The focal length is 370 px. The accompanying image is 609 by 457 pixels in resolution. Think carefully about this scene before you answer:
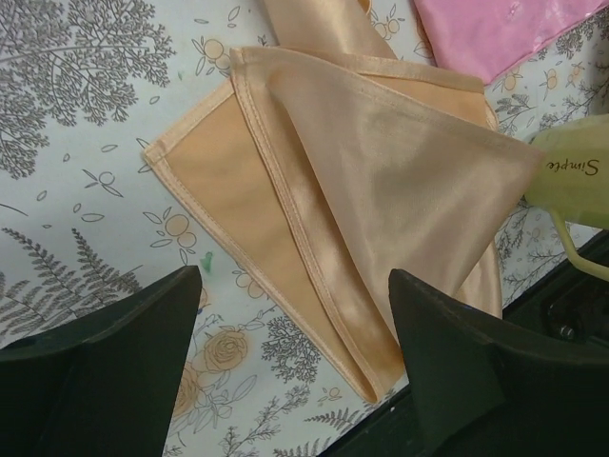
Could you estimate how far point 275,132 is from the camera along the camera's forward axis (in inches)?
8.40

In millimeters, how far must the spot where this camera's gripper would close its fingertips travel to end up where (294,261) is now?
84

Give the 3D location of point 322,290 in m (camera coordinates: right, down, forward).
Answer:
(0.016, 0.038, 0.245)

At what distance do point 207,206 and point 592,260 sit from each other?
370 mm

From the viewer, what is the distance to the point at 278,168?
21.7 centimetres

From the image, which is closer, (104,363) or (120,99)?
(104,363)

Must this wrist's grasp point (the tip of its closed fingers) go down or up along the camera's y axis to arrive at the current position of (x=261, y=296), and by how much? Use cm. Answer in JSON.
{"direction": "down", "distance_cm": 2.2}

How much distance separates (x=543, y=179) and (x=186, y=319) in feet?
0.885

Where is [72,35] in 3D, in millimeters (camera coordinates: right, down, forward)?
(-103, -90, 169)

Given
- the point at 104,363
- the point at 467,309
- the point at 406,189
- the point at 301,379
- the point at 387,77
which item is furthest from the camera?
the point at 301,379

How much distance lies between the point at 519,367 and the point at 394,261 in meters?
0.159

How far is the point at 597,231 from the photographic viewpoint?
0.355m

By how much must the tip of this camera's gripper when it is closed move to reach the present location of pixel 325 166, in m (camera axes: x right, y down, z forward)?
(0.017, -0.053, 0.052)

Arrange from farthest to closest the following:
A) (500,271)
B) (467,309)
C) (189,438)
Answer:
(500,271)
(189,438)
(467,309)

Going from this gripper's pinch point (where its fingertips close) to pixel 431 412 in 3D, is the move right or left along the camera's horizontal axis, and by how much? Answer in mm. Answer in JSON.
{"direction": "right", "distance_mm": 39}

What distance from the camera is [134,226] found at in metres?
0.194

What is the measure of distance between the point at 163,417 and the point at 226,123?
14.7cm

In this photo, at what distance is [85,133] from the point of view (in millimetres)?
178

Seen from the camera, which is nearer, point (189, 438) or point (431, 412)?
point (431, 412)

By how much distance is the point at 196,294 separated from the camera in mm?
146

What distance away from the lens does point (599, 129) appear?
9.51 inches

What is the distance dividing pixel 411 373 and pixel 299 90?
14.0 centimetres

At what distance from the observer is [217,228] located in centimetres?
21.1

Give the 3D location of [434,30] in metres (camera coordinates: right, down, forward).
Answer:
(0.087, -0.127, 0.234)

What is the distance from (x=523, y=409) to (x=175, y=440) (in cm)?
22.0

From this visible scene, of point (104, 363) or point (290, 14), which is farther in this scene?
point (290, 14)

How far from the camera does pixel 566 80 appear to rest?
301mm
